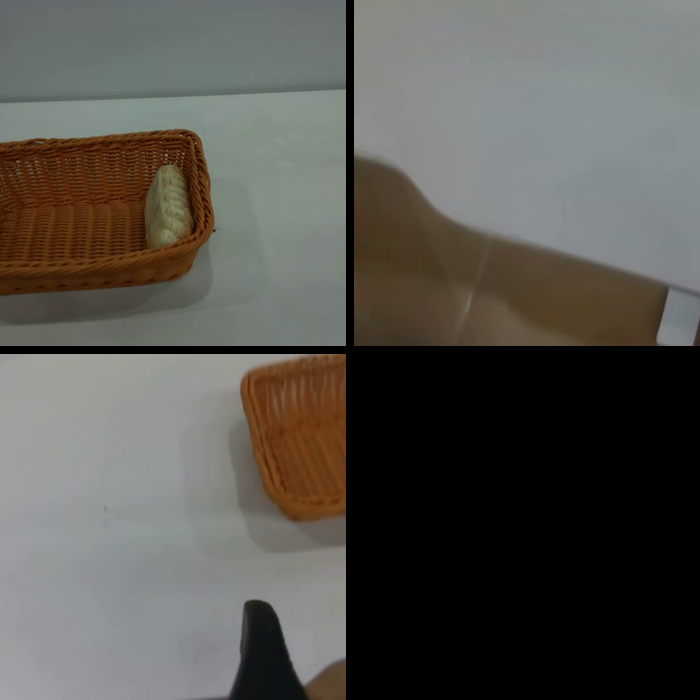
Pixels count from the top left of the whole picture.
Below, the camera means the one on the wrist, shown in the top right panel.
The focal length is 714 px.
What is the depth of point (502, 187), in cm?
44.8
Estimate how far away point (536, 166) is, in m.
0.454
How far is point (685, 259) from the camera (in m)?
0.434
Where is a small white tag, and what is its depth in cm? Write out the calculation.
Location: (682, 318)
Edge pixels: (661, 315), (698, 324)
Size in the image = √((698 - 661)² + (324 - 315)²) = 38 px
Actual size ≈ 2.2 cm
Distance from the camera = focal length · actual size / size in the image = 714 · 2.2 / 38 = 41.3 cm
